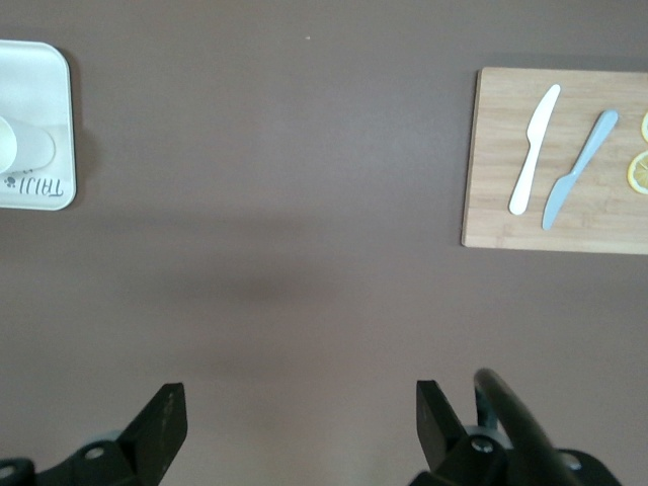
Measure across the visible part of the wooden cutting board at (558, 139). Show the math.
Physical span ≈ 23.8 cm
Endpoints: (554, 249), (561, 70)
Apparent span = √((561 - 554)² + (249 - 70)²) = 179 px
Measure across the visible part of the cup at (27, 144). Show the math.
Physical span ≈ 5.8 cm
Endpoints: (27, 124), (27, 169)
Apparent span = 169 - 124 = 45 px
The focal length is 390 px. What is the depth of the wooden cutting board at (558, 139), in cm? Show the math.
Distance = focal length × physical span / apparent span = 390 × 23.8 / 179 = 51.9 cm
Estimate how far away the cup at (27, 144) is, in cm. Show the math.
Distance = focal length × physical span / apparent span = 390 × 5.8 / 45 = 50.3 cm
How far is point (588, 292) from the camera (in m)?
0.57
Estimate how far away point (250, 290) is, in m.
0.58
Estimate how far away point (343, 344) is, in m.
0.59
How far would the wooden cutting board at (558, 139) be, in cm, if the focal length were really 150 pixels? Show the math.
Distance = focal length × physical span / apparent span = 150 × 23.8 / 179 = 19.9 cm
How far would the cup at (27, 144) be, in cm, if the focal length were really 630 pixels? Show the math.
Distance = focal length × physical span / apparent span = 630 × 5.8 / 45 = 81.2 cm
